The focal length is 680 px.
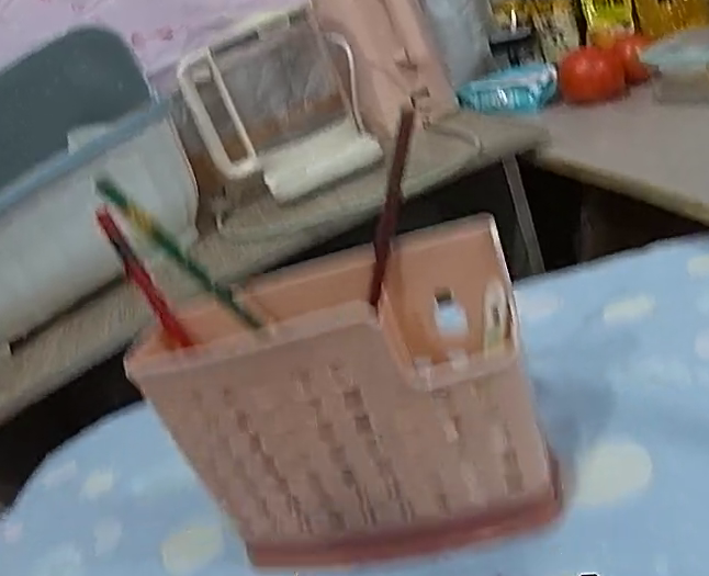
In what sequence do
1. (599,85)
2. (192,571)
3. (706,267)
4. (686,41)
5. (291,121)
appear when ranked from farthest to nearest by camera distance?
(291,121) → (599,85) → (686,41) → (706,267) → (192,571)

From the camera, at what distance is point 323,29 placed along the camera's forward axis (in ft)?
2.793

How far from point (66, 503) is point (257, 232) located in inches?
14.08

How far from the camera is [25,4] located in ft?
2.793

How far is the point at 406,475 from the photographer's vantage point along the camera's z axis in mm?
314

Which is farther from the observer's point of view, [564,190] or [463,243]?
[564,190]

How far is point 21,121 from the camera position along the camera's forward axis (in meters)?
0.858

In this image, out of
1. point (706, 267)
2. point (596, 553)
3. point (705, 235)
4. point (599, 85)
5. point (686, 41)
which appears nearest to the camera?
point (596, 553)

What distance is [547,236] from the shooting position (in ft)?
2.959

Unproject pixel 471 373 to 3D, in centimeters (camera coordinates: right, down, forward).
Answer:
(4.9, 3.6, 28.3)

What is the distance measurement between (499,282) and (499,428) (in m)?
0.070

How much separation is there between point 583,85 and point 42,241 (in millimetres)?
681

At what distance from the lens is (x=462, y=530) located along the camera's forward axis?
32.5cm

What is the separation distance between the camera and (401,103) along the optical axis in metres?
0.883

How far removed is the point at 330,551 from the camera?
34.7 centimetres

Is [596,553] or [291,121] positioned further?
[291,121]

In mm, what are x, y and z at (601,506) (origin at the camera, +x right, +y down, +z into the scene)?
(125, 108, 315)

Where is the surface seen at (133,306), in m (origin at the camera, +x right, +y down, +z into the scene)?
(-0.238, 0.013, 0.709)

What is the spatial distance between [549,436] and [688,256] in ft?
0.778

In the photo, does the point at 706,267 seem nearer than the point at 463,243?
No

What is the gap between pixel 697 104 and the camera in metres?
0.721

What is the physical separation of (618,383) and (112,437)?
1.470 feet

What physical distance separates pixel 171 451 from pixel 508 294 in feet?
1.100
